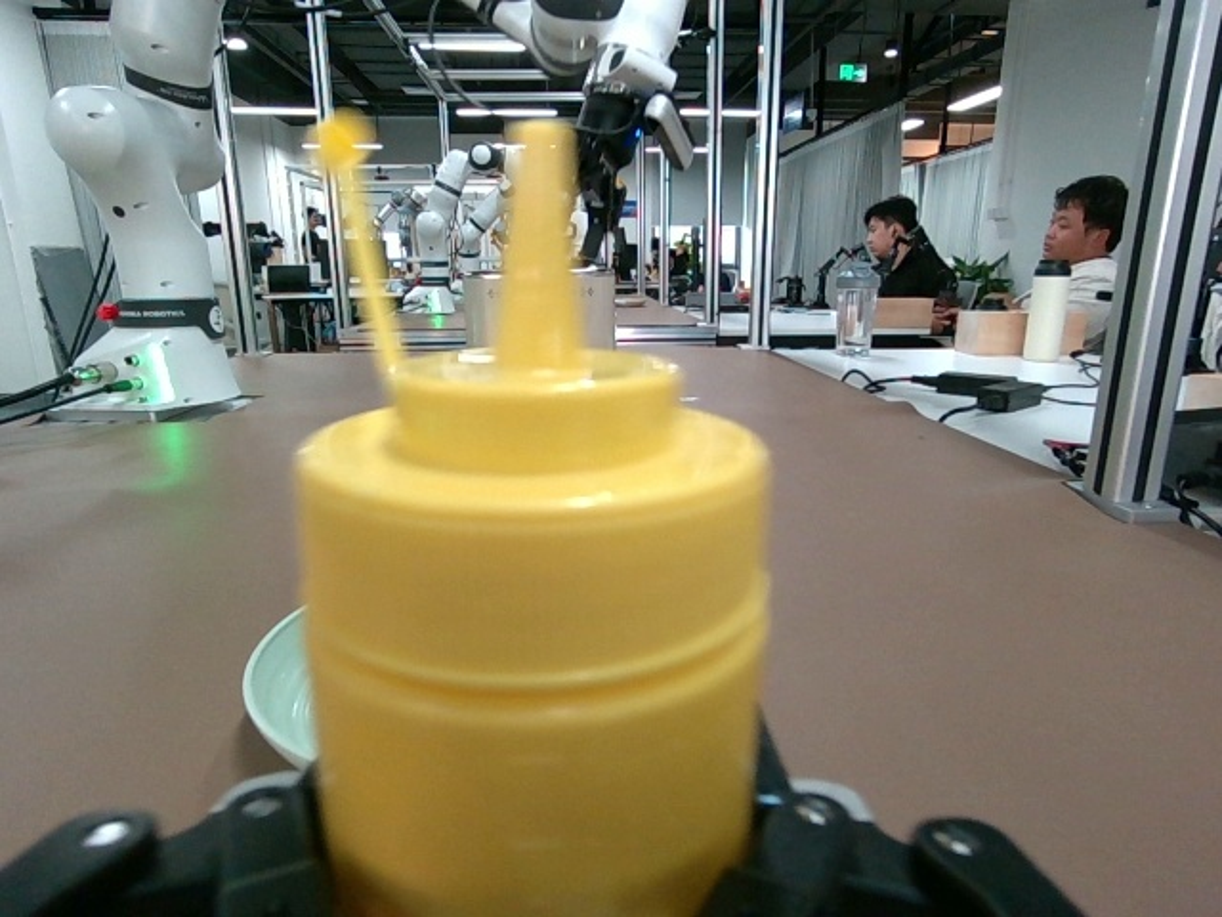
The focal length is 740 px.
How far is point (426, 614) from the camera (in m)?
0.075
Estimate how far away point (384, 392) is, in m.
1.141
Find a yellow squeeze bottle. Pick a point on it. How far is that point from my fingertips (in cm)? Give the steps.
Where the fingertips would meet: at (566, 730), depth ≈ 16.4 cm
Yellow squeeze bottle: at (531, 535), depth ≈ 7.3 cm
Forward = object depth - fingertip depth = 7.3 - 16.4 = -9.1 cm
Right of the fingertips ≈ 0.3 cm
Down from the fingertips ≈ -5.2 cm
Distance = √(forward² + right² + down²) = √((-9.1)² + 0.3² + (-5.2)²) = 10.5 cm
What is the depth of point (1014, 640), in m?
0.377
